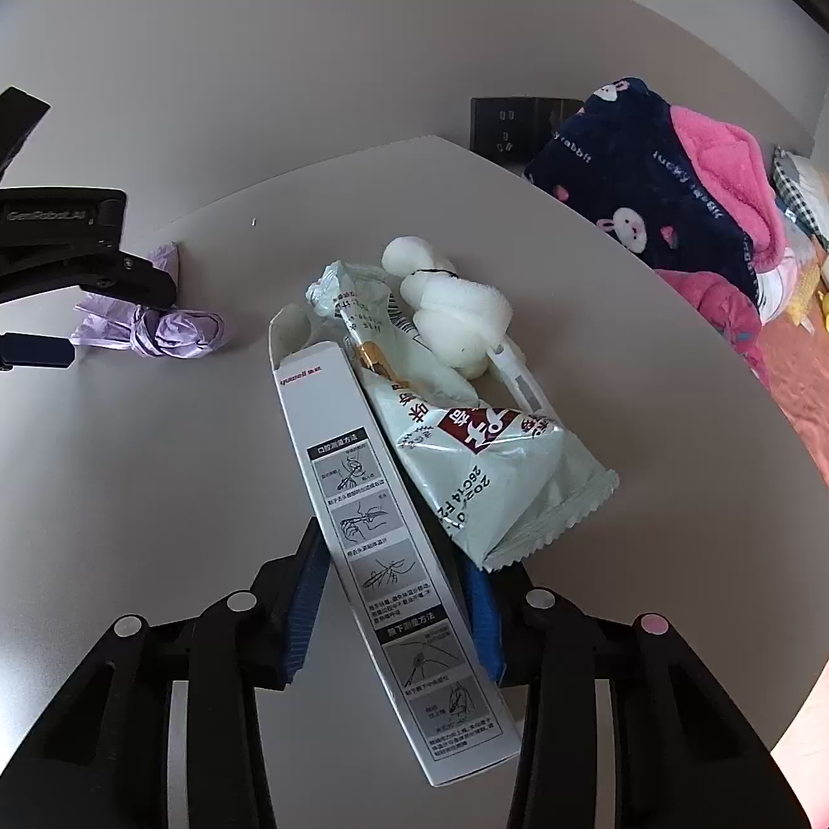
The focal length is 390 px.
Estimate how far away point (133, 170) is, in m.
0.199
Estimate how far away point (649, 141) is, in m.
0.225
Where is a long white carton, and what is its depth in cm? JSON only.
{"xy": [453, 715], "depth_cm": 7.8}
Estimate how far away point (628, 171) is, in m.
0.252
